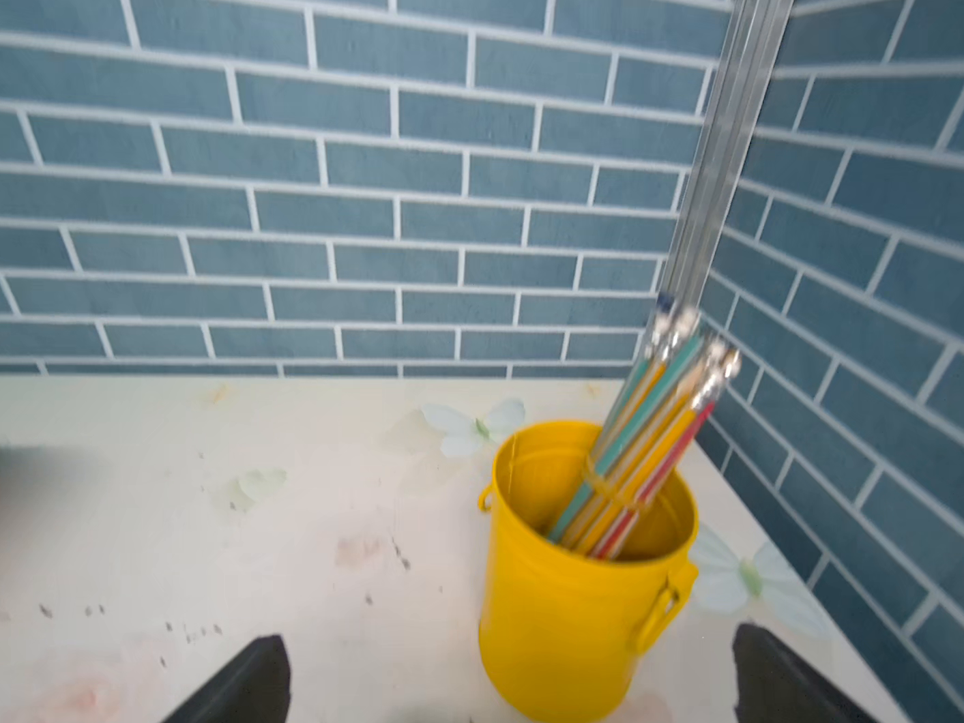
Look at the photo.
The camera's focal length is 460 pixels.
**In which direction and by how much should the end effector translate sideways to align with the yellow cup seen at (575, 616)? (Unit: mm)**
32 mm right.

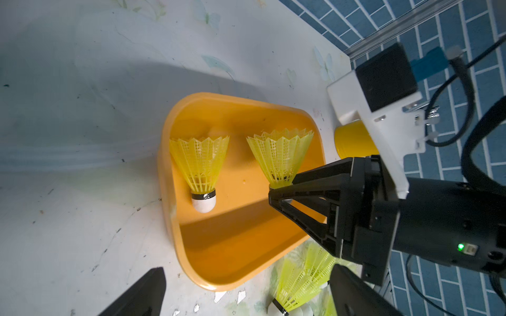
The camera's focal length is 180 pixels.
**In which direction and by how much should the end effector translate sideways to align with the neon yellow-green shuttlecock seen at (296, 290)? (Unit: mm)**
75 mm right.

